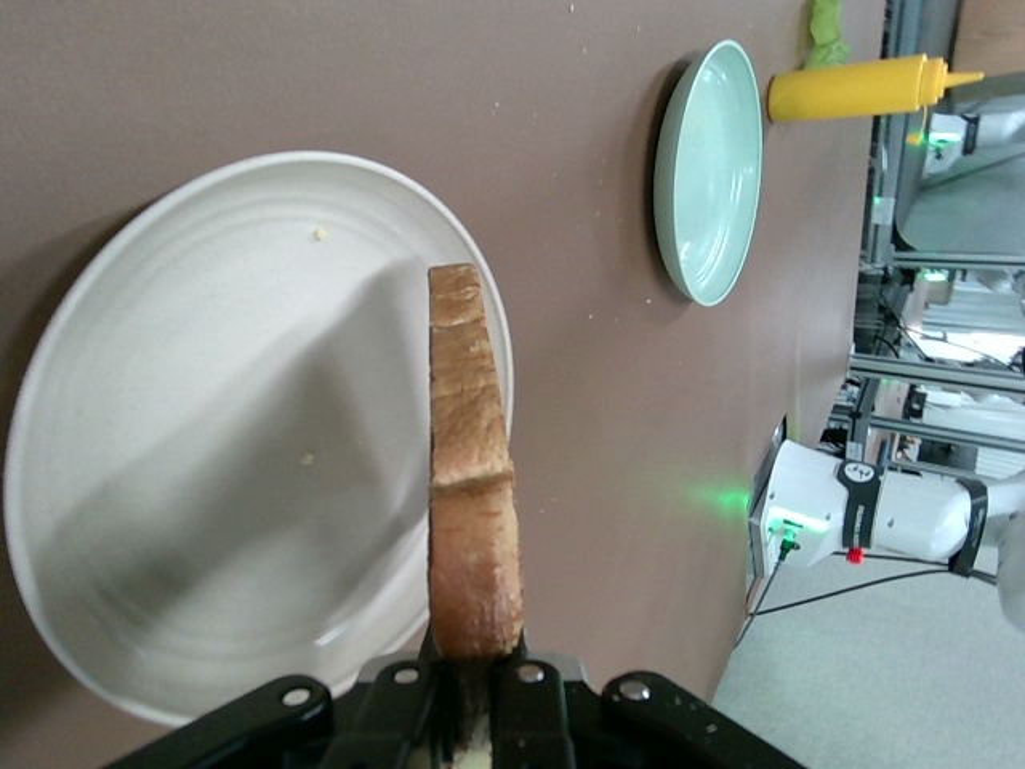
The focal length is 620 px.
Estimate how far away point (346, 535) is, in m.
0.26
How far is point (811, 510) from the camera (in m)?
0.88
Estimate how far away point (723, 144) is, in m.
0.53
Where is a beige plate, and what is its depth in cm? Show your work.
Pixel: (194, 483)
Opposite edges: (131, 714), (370, 163)
Apparent span = √((370 − 131)² + (714 − 163)²) = 601 px
Physical span ≈ 19.3 cm
Depth = focal length × physical span / apparent span = 620 × 19.3 / 601 = 19.9 cm
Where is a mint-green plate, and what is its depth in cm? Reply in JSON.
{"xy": [713, 169], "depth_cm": 52.6}
